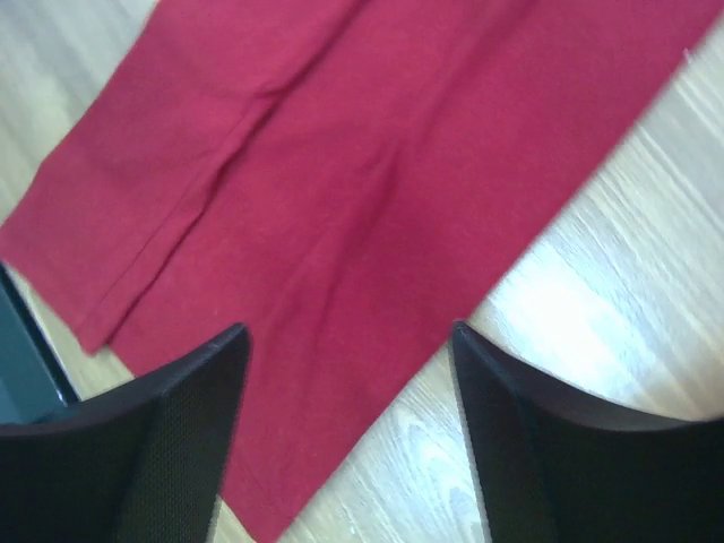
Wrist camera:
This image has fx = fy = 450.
Input: Depth of pixel (696,380) from the viewer? Measure in centimetres.
Output: Approximately 22.6 cm
Input: Quick check: how far is pixel (496,502) from pixel (268,200)? Measure in centimetres.
Output: Approximately 21.8 cm
Input: Estimate the distance between the camera and pixel (696,129). Measure in centimetres.
Output: Approximately 22.5 cm
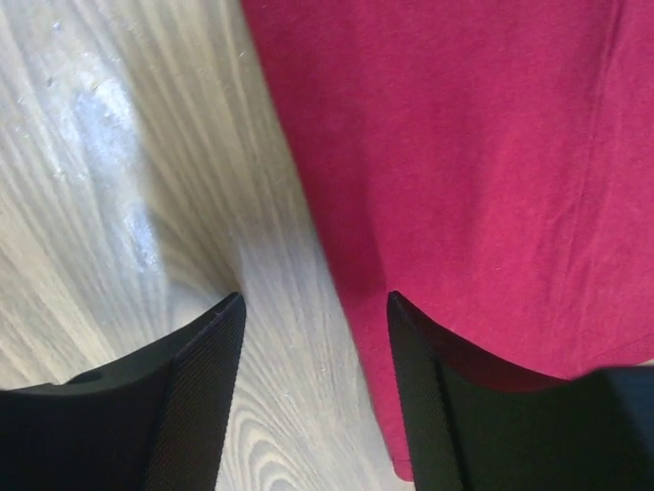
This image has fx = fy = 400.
Input: Depth of pixel (509,329) from the viewer? Measure in centimetres.
Output: Approximately 19.7 cm
Input: Quick check: how far is pixel (213,333) from pixel (128,157)? Measure in centimetres.
Output: Approximately 5.6 cm
Input: Estimate the distance between the camera and pixel (18,58). Measure in centimetres.
Output: Approximately 9.6 cm
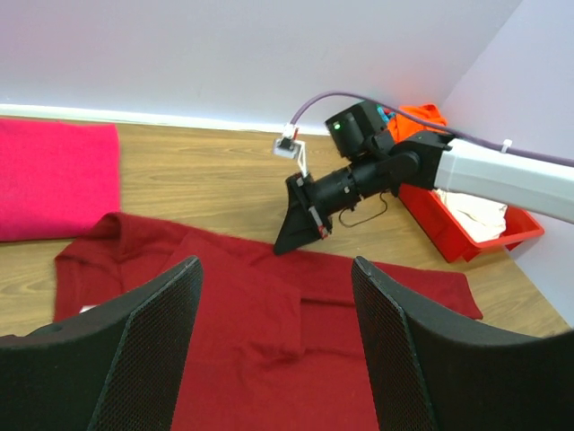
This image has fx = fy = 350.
Input: Depth of pixel (300,255) from the viewer? Measure in centimetres.
Output: Approximately 56.9 cm
Input: Quick check: how far is pixel (208,274) from pixel (525,123)? Measure in centimetres.
Output: Approximately 79.9 cm
Input: Estimate the distance between the camera and pixel (221,213). Measure in centimetres.
Output: Approximately 57.0 cm
